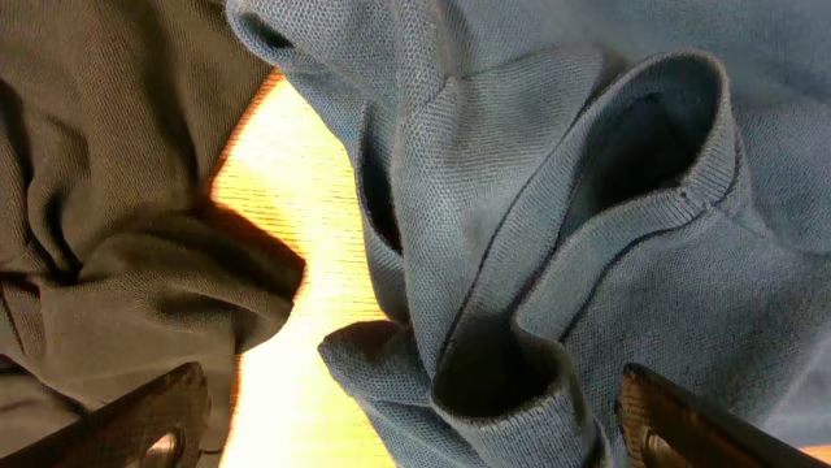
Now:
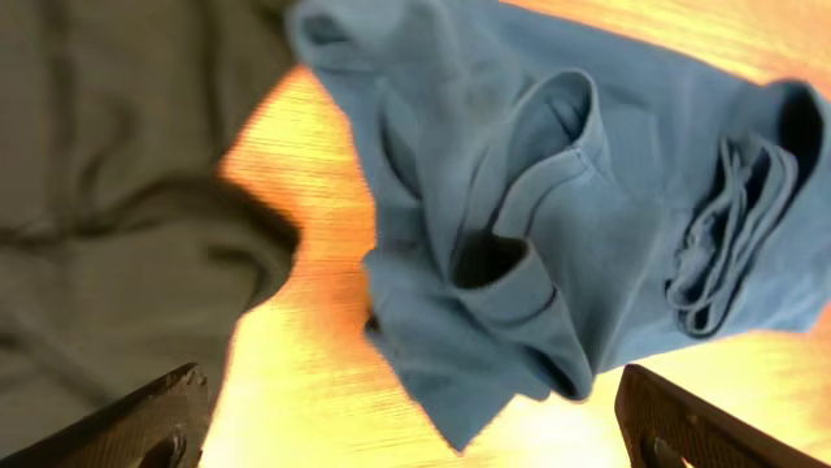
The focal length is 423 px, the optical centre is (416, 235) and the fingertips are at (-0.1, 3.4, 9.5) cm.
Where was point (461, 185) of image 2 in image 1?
[467, 246]
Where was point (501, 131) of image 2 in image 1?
[556, 157]
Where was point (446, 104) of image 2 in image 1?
[426, 138]
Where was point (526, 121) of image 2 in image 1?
[607, 135]
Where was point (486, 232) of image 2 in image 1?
[504, 319]
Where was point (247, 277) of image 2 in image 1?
[226, 328]
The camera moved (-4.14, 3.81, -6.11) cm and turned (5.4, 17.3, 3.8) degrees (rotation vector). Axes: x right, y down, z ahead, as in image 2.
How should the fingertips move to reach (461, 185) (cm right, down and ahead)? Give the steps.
In image 1: (467, 246)
Lens distortion: small
With the camera's turn undone = (467, 246) rotated by (-5.4, -17.3, -3.8) degrees = (340, 288)
Parallax in x = 340 − 461 = -121 px
Pixels from centre = 340 − 416 = -76 px
Depth = (focal length × move right − pixels from centre × move ahead) ÷ parallax = (423 × (-4.14) − (-76) × (-6.11)) ÷ (-121) = (-1751.22 − 464.36) ÷ (-121) = -2215.58 ÷ (-121) = 18.3 cm
Right of the camera = (x − centre x) × depth ÷ focal length = (461 − 416) × 18.3 ÷ 423 = 1.9 cm
Down from the camera = (y − centre y) × depth ÷ focal length = (185 − 235) × 18.3 ÷ 423 = -2.2 cm
From the fingertips = (right, down, depth) − fingertips = (1.9, -2.2, 18.3) − (-0.1, 3.4, 9.5) = (2.0, -5.6, 8.8) cm
Would the fingertips close on that exact spot? no
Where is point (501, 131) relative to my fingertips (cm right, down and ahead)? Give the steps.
In image 1: (556, 157)
Lens distortion: small
With the camera's turn undone = (556, 157) rotated by (-5.4, -17.3, -3.8) degrees = (419, 196)
Parallax in x = 419 − 501 = -82 px
Pixels from centre = 419 − 416 = 3 px
Depth = (focal length × move right − pixels from centre × move ahead) ÷ parallax = (423 × (-4.14) − 3 × (-6.11)) ÷ (-82) = (-1751.22 − (-18.33)) ÷ (-82) = -1732.89 ÷ (-82) = 21.1 cm
Right of the camera = (x − centre x) × depth ÷ focal length = (501 − 416) × 21.1 ÷ 423 = 4.2 cm
Down from the camera = (y − centre y) × depth ÷ focal length = (131 − 235) × 21.1 ÷ 423 = -5.2 cm
From the fingertips = (right, down, depth) − fingertips = (4.2, -5.2, 21.1) − (-0.1, 3.4, 9.5) = (4.3, -8.6, 11.6) cm
Would the fingertips close on that exact spot? no
